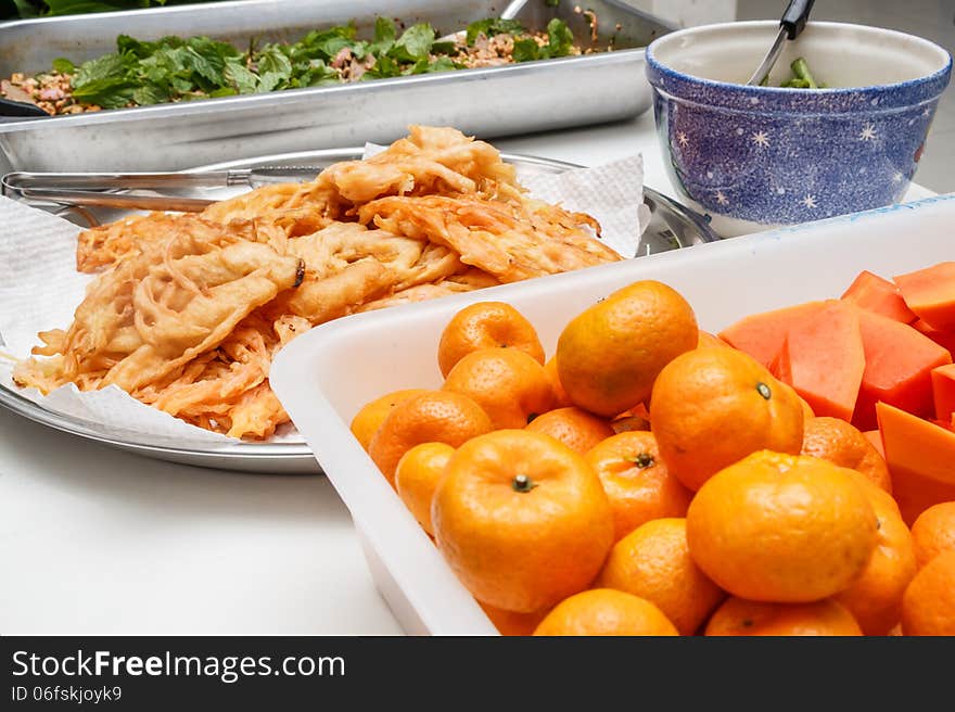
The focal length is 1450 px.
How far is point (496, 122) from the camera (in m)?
1.01
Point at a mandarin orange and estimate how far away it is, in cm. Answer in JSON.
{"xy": [782, 529], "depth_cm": 49.5}
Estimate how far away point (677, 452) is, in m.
0.54
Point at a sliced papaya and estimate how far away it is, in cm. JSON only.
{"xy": [825, 359], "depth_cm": 62.7}
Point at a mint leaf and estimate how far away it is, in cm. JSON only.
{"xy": [105, 92], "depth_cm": 110.8}
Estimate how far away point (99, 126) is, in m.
0.93
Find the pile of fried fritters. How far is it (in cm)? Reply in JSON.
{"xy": [296, 274], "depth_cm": 72.4}
